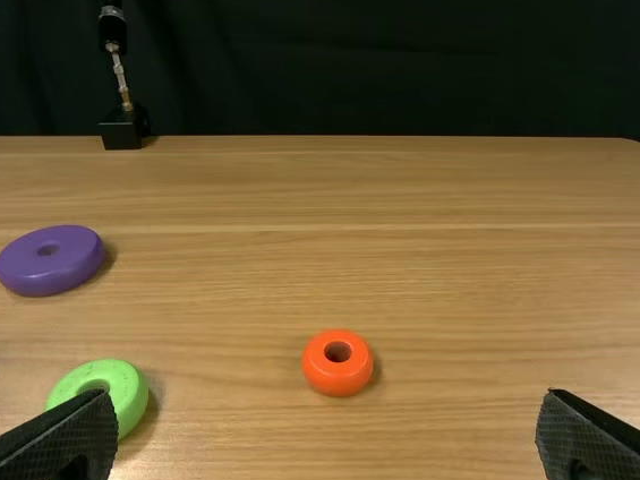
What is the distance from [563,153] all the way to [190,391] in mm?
543

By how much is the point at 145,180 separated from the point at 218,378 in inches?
11.79

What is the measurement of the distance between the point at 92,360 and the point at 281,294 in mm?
136

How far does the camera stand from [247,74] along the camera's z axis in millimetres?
680

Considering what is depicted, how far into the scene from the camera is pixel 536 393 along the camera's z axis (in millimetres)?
266

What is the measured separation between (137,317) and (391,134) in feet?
1.71

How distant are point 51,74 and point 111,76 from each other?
94 mm

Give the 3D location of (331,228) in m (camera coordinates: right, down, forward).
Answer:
(0.011, -0.011, 0.419)

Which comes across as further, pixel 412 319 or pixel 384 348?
pixel 412 319

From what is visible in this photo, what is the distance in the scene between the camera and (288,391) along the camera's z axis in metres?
0.27

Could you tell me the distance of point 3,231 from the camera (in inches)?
16.14

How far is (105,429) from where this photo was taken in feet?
0.30

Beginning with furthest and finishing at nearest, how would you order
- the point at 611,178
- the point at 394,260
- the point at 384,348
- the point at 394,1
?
the point at 394,1, the point at 611,178, the point at 394,260, the point at 384,348

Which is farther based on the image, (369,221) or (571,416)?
(369,221)

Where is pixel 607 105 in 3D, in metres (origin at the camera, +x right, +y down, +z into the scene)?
(0.442, -0.207, 0.670)

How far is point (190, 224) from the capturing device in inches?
16.62

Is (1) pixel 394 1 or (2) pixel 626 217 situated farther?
(1) pixel 394 1

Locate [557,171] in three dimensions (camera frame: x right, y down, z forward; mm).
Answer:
(287, -83, 526)

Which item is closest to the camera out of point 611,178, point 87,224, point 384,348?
point 384,348

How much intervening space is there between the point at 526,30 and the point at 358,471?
0.64 m

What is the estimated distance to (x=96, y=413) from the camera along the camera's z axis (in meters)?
0.09

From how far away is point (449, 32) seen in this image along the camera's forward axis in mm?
633

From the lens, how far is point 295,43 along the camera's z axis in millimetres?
654
